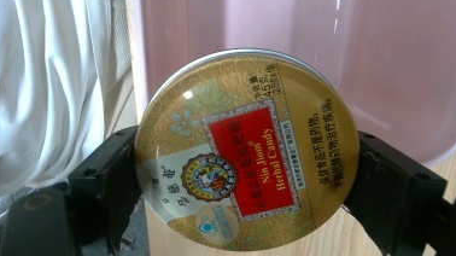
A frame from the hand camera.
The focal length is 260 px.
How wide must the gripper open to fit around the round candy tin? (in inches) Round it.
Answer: 3in.
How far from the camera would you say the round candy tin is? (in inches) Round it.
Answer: 3in.
